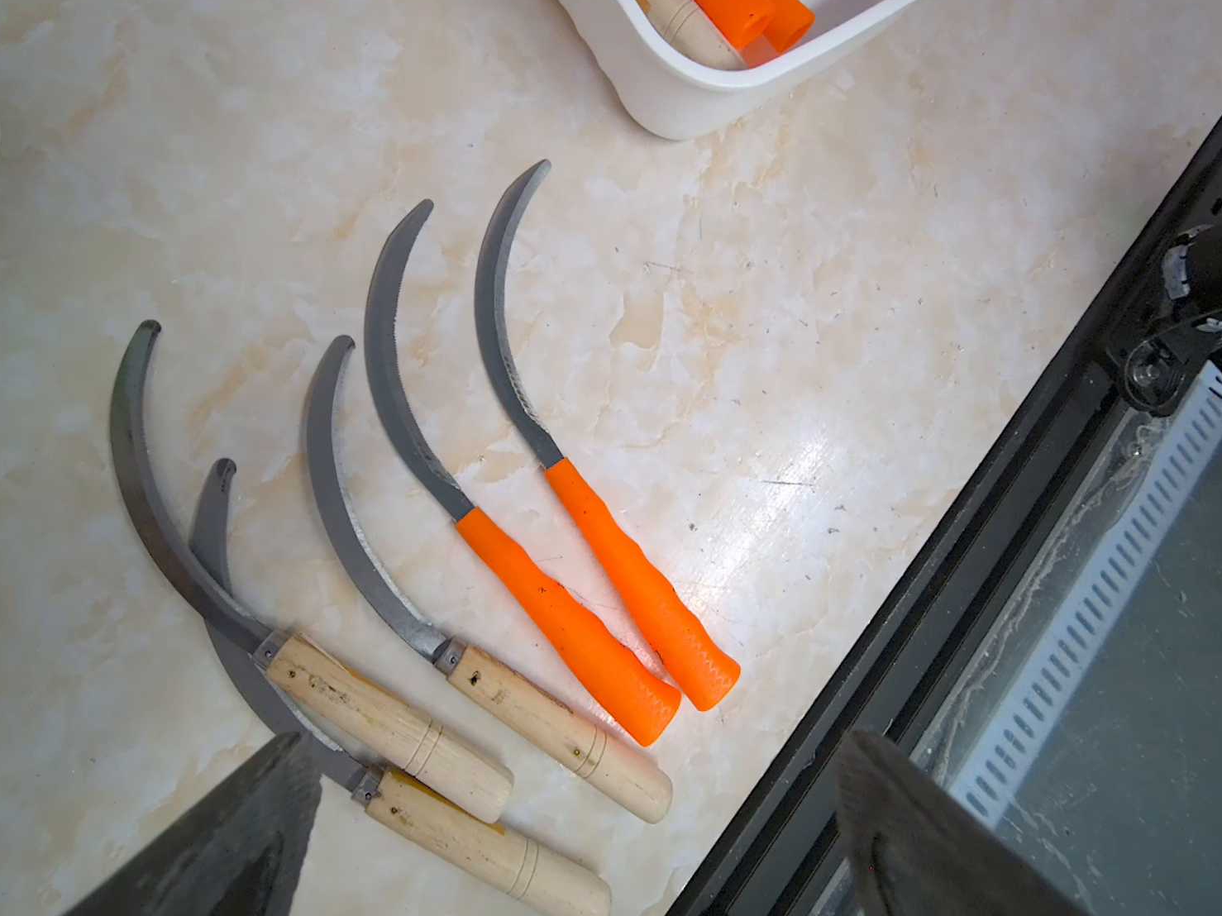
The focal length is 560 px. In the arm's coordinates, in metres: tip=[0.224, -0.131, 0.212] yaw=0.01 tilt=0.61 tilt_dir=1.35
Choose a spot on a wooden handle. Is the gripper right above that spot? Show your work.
Wooden handle: pixel (494, 853)
Spot straight below the gripper: (509, 602)
Error right in the picture ≈ -0.007 m
Error up in the picture ≈ -0.104 m
Picture right, in the arm's axes = (cos(yaw), sin(yaw)) = (cos(0.01), sin(0.01)) = (1.000, 0.010)
Picture up, in the arm's axes = (-sin(yaw), cos(yaw)) = (-0.010, 1.000)
Move = error right * picture right + error up * picture up = -0.007 * (1.000, 0.010) + (-0.104) * (-0.010, 1.000) = (-0.006, -0.104) m
Target = tip + move = (0.224, -0.131) + (-0.006, -0.104) = (0.218, -0.235) m
Length of the move = sqrt((-0.006)^2 + (-0.104)^2) = 0.104 m
Lined up (within 0.02 m)? 0.104 >= 0.02, so no
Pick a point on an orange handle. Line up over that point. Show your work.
Orange handle: pixel (632, 694)
Spot straight below the gripper: (509, 602)
Error right in the picture ≈ 0.062 m
Error up in the picture ≈ -0.042 m
Picture right, in the arm's axes = (cos(yaw), sin(yaw)) = (cos(0.01), sin(0.01)) = (1.000, 0.010)
Picture up, in the arm's axes = (-sin(yaw), cos(yaw)) = (-0.010, 1.000)
Move = error right * picture right + error up * picture up = 0.062 * (1.000, 0.010) + (-0.042) * (-0.010, 1.000) = (0.062, -0.041) m
Target = tip + move = (0.224, -0.131) + (0.062, -0.041) = (0.286, -0.172) m
Length of the move = sqrt(0.062^2 + (-0.041)^2) = 0.074 m
Lined up before moving (within 0.02 m)? 0.074 >= 0.02, so no
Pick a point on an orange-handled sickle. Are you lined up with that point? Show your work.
Orange-handled sickle: pixel (704, 670)
Spot straight below the gripper: (509, 602)
Error right in the picture ≈ 0.101 m
Error up in the picture ≈ -0.032 m
Picture right, in the arm's axes = (cos(yaw), sin(yaw)) = (cos(0.01), sin(0.01)) = (1.000, 0.010)
Picture up, in the arm's axes = (-sin(yaw), cos(yaw)) = (-0.010, 1.000)
Move = error right * picture right + error up * picture up = 0.101 * (1.000, 0.010) + (-0.032) * (-0.010, 1.000) = (0.101, -0.031) m
Target = tip + move = (0.224, -0.131) + (0.101, -0.031) = (0.325, -0.162) m
Length of the move = sqrt(0.101^2 + (-0.031)^2) = 0.106 m
Lined up (within 0.02 m)? 0.106 >= 0.02, so no
